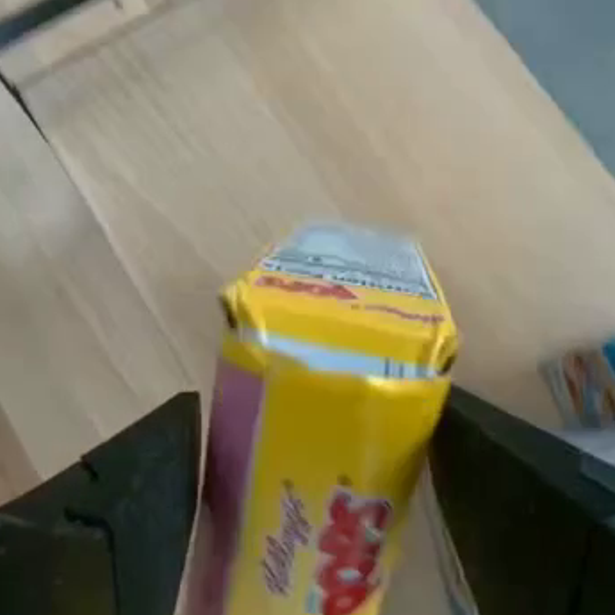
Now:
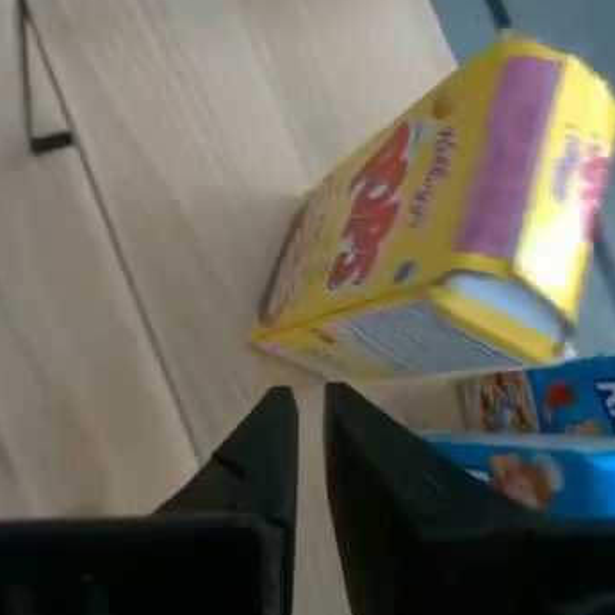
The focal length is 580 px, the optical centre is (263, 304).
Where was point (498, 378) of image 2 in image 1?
[577, 359]
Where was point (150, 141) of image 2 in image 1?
[156, 195]
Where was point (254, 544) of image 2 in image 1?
on the gripper
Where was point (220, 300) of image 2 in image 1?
hidden
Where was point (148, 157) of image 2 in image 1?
[157, 211]
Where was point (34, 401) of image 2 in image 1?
hidden
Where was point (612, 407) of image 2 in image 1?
out of view
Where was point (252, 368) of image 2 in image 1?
hidden
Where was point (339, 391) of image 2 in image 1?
on the gripper
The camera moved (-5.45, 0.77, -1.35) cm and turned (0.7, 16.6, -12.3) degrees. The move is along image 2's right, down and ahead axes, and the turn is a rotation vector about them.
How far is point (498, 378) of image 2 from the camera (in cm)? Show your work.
Same point in image 1: (577, 359)
Lens distortion: small
Corrected for the turn = (577, 359) rotated by (-0.7, -16.6, 12.3) degrees = (369, 403)
Disparity in x = 369 - 498 = -129 px
Pixels from centre = 369 - 263 = 106 px
Depth = (focal length * move right - pixels from centre * move ahead) / disparity = (580 * (-5.45) - 106 * (-1.35)) / (-129) = (-3161 - (-143.1)) / (-129) = -3017.9 / (-129) = 23.4 cm
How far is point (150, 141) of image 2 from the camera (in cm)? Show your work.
Same point in image 1: (156, 195)
Lens distortion: small
Corrected for the turn = (156, 195) rotated by (-0.7, -16.6, 12.3) degrees = (-2, 151)
Disparity in x = -2 - 150 = -152 px
Pixels from centre = -2 - 263 = -265 px
Depth = (focal length * move right - pixels from centre * move ahead) / disparity = (580 * (-5.45) - (-265) * (-1.35)) / (-152) = (-3161 - 357.75) / (-152) = -3518.75 / (-152) = 23.1 cm
